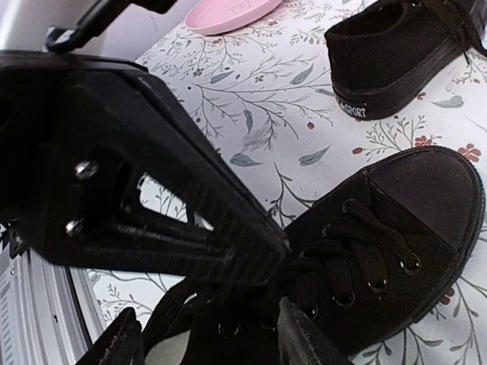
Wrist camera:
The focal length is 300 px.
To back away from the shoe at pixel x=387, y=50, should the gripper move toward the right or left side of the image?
left

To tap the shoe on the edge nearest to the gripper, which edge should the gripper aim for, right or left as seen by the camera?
left

